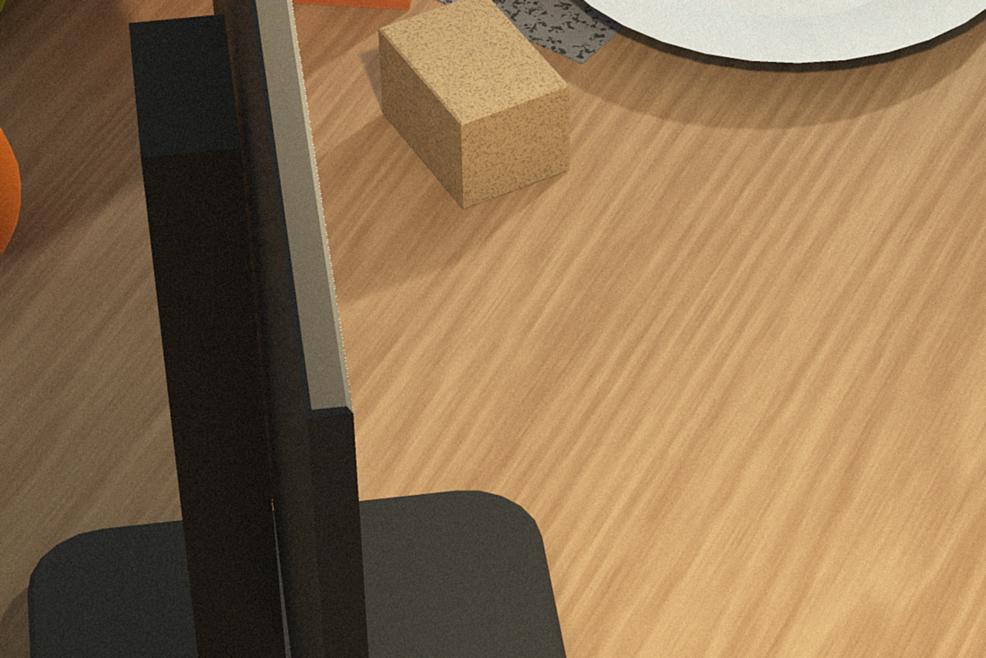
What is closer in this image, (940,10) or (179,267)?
(179,267)

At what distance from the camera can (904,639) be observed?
1.084 m

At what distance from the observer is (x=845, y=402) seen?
1165 mm

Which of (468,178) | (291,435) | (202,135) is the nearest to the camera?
(291,435)

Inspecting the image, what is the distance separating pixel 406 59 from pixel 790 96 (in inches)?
6.06

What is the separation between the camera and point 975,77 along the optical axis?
1295 mm

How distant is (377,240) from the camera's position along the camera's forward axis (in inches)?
48.46

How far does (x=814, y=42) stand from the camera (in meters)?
1.290

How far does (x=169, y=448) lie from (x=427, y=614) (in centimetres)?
12.6

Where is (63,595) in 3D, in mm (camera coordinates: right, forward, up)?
(-140, 1091, -87)

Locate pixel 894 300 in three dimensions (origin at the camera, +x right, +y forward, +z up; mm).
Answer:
(144, 1203, 10)

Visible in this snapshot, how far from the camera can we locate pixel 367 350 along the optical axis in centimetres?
118.8

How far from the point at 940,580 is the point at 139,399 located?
0.286m

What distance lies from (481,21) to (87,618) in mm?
300

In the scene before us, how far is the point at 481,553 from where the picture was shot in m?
1.101

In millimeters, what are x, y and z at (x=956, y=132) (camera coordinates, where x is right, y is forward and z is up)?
(176, 1271, 74)

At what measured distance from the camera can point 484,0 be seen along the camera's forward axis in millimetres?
1267

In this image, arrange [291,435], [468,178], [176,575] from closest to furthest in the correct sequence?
[291,435]
[176,575]
[468,178]

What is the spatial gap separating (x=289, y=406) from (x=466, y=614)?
16.11 inches

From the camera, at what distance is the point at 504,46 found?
4.089 feet

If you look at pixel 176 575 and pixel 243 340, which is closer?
pixel 243 340

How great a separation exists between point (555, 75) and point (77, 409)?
21.7 centimetres
